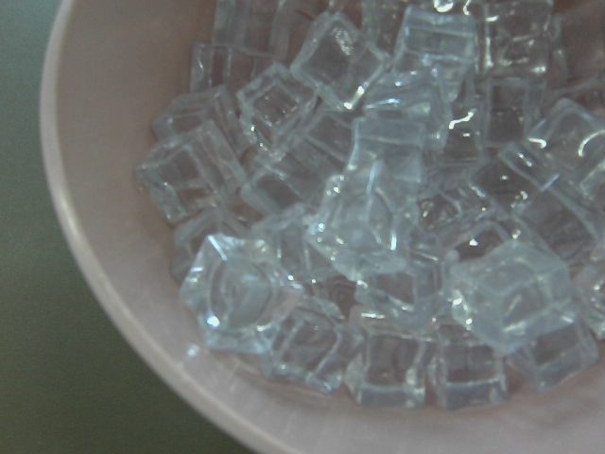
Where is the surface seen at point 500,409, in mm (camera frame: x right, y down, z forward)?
(64, 58, 141)

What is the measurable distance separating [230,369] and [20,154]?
0.511ft

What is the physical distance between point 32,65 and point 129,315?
0.579 ft

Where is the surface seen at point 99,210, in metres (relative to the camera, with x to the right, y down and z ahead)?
(-0.061, -0.006, 0.133)

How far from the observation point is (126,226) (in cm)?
14.4

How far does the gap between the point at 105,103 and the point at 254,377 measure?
0.100 metres

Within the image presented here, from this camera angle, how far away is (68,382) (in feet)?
0.575

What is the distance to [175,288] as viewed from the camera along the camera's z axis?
146mm

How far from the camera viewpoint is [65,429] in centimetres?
16.9

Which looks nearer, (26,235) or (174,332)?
(174,332)

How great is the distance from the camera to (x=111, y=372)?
176 mm

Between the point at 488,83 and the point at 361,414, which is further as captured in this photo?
the point at 488,83

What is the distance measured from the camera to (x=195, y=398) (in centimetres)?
11.0

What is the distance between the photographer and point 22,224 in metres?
0.197

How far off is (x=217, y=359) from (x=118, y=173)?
0.071 metres

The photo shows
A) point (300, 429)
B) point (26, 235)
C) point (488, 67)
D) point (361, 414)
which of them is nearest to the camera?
point (300, 429)

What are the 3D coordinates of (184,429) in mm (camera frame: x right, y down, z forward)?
(-45, 77, 169)

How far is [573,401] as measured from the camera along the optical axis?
13.0 centimetres

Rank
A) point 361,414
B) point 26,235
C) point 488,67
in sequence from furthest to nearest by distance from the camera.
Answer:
point 26,235, point 488,67, point 361,414

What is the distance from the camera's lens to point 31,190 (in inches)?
7.98

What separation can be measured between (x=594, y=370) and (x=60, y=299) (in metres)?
0.198

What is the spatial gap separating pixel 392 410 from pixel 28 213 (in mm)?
176

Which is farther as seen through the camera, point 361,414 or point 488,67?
point 488,67
